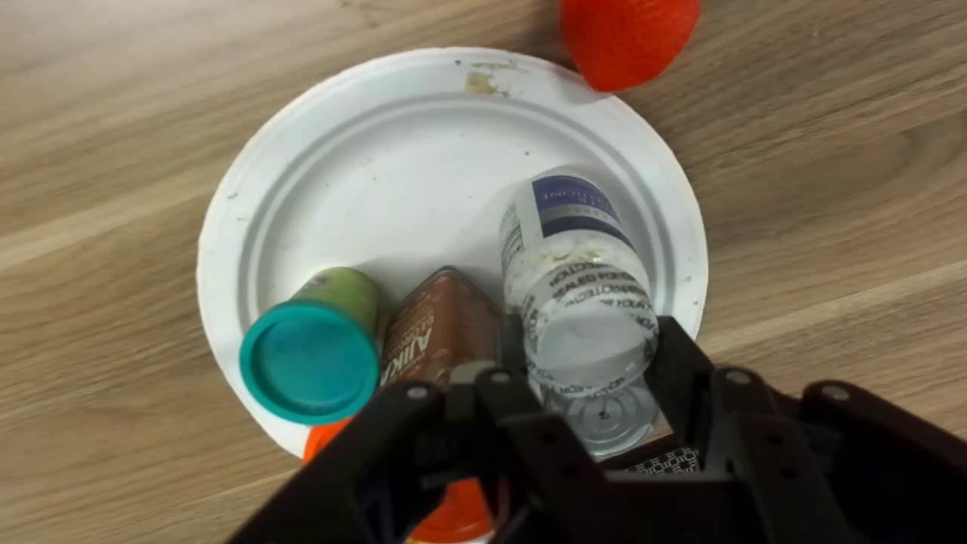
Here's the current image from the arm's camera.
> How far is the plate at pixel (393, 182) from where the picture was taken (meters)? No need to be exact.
Its depth is about 0.23 m.
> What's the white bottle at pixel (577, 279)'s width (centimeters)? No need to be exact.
Close to 4 cm.
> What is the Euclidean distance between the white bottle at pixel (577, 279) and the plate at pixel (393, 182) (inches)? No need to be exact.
Best guess: 4 in.
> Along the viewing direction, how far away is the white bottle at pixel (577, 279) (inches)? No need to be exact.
That's 6 in.
